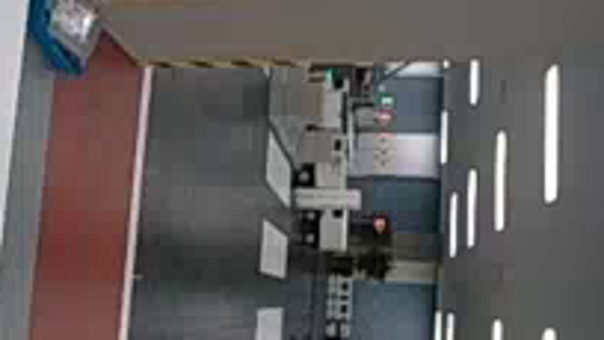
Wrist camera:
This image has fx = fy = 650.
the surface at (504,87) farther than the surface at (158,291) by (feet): 19.0
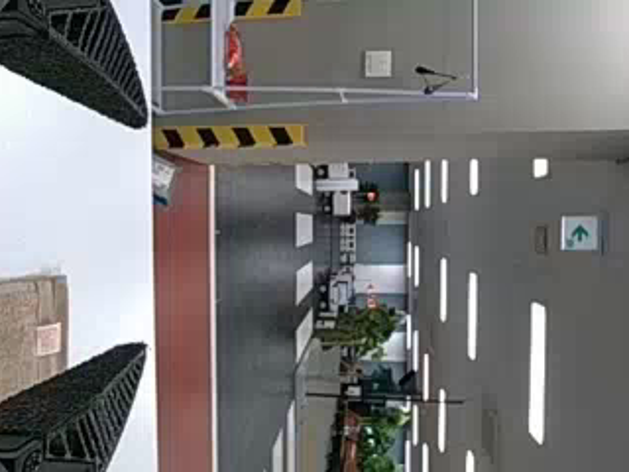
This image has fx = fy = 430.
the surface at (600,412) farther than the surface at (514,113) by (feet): 2.9
